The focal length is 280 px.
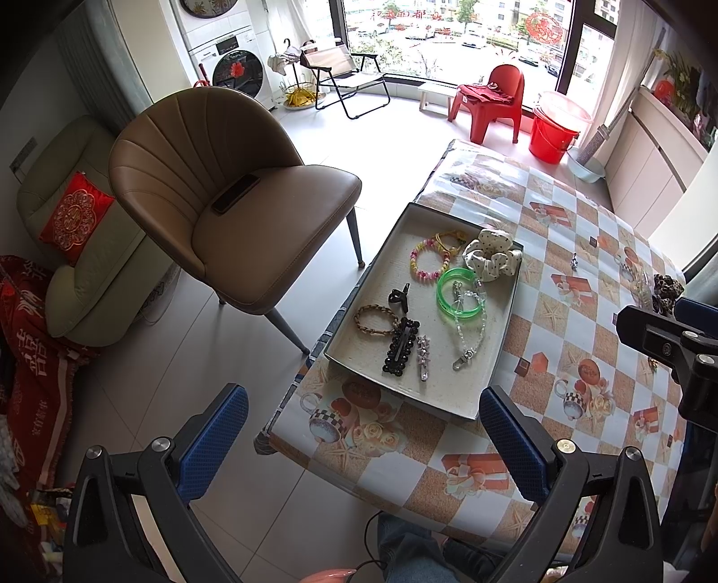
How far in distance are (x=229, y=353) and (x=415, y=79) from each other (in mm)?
2332

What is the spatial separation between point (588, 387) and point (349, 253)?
1.000 metres

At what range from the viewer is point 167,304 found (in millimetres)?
1120

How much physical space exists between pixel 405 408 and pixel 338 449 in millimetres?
102

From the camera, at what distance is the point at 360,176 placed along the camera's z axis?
137.2 cm

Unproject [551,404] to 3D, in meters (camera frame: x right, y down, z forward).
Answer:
(0.277, 0.143, 0.318)

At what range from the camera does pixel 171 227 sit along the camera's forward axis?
0.571m

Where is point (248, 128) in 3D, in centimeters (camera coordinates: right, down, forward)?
(-34.7, -54.3, 66.3)

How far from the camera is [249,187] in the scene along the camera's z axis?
73.8 centimetres

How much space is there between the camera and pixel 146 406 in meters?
0.906

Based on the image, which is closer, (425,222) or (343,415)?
(343,415)

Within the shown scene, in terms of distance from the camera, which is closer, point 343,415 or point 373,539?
point 343,415

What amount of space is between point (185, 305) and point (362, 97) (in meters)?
2.078

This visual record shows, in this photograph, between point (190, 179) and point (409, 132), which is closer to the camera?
point (190, 179)

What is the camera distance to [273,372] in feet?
3.157

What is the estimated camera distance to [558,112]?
1.012m

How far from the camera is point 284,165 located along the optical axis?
0.774 meters
